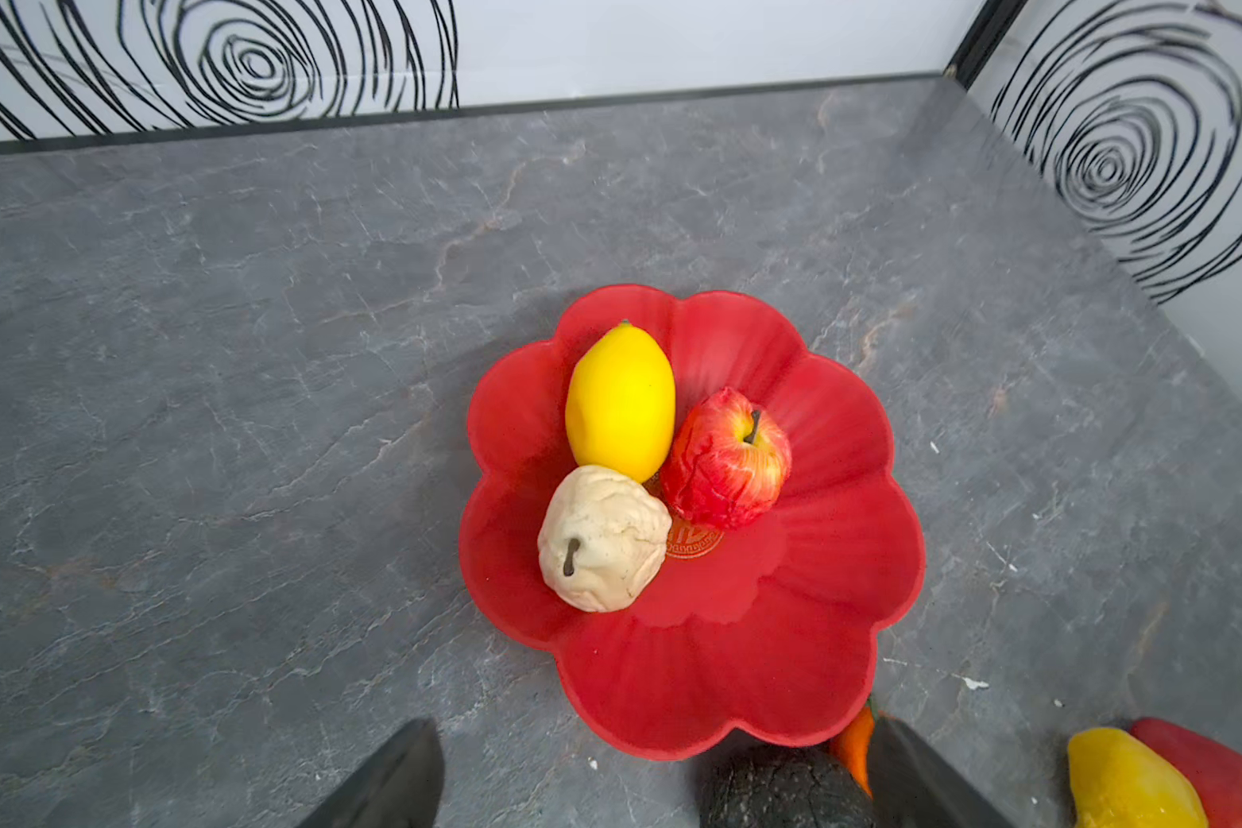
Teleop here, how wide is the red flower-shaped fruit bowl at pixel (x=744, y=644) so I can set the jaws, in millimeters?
About 244 mm.
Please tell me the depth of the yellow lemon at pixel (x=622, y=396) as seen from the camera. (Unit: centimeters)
About 28.2 cm.
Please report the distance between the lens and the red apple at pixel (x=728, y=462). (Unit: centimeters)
That's 27.4 cm.
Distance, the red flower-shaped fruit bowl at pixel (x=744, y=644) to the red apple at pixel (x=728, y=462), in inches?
Straight line: 3.8 in.
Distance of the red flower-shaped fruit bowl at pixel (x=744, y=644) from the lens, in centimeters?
It's about 29.2 cm away.
